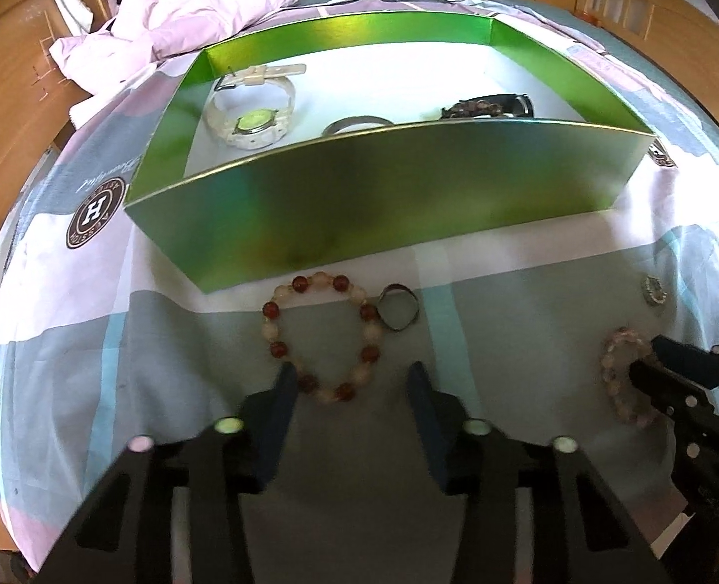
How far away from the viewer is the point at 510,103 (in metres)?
0.18

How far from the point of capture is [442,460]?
7.0 cm

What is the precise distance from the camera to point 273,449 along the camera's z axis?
0.08 metres

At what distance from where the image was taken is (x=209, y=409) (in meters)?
0.11

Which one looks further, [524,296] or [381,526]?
[524,296]

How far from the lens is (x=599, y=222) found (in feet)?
0.50

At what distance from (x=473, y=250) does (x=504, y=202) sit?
29 millimetres

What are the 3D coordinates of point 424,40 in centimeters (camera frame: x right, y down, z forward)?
(6.2, -23.1, 20.6)

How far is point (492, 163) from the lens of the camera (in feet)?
0.35

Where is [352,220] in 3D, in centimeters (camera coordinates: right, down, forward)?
(-0.3, -2.9, 12.2)

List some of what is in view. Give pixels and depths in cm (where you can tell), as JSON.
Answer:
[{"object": "red-and-white bead bracelet", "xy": [322, 339]}, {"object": "dark ring", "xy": [397, 308]}, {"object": "green box", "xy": [392, 215], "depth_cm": 12.5}]

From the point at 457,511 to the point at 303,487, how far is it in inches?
2.51

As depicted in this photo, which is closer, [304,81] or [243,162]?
[243,162]

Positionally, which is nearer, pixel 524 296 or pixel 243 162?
pixel 243 162

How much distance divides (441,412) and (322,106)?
23.6 cm

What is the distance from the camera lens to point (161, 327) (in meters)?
0.12

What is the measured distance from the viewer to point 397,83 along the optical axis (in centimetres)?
23.0

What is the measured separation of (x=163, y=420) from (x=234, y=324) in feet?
0.19
